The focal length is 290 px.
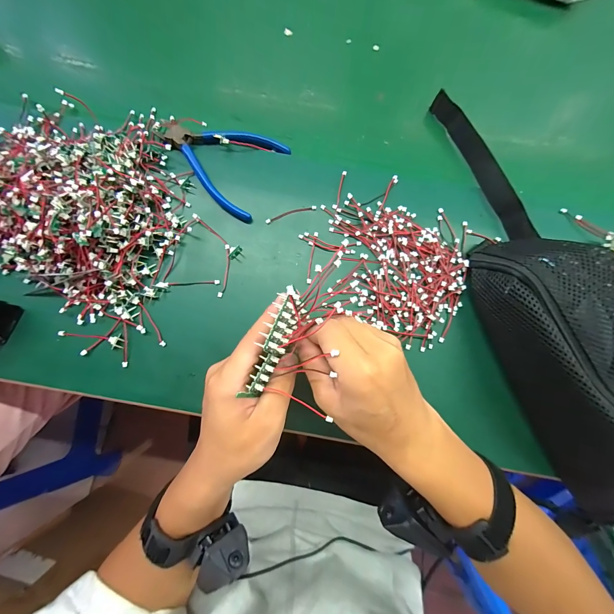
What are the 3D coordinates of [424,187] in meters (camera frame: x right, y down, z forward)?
(0.133, -0.136, 0.329)

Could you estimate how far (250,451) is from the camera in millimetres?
200

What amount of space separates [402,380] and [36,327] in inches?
13.81

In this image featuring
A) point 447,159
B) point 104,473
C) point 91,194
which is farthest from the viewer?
point 104,473

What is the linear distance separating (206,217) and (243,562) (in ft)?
1.033

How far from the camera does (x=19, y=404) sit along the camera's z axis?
43.8cm

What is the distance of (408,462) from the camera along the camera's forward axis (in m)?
0.204

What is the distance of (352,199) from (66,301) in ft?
1.044

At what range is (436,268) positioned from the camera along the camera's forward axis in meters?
0.309

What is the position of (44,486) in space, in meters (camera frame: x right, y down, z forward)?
(-0.678, 0.464, 0.751)

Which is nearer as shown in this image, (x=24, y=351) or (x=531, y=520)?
(x=531, y=520)

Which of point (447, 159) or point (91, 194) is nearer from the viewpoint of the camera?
point (91, 194)

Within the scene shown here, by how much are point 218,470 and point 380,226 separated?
27.1 cm

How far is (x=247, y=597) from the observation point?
28.4cm

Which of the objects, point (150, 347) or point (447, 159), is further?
point (447, 159)

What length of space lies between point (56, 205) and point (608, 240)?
1.806ft

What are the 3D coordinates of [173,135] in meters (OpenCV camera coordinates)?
(-0.146, -0.187, 0.317)

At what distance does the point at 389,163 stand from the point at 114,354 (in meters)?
0.363

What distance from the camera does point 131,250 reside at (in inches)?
11.47

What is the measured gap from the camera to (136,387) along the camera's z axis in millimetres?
292

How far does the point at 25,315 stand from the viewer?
0.963 feet

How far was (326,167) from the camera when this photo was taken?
335 mm

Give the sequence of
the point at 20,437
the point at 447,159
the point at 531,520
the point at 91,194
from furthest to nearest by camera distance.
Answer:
1. the point at 20,437
2. the point at 447,159
3. the point at 91,194
4. the point at 531,520
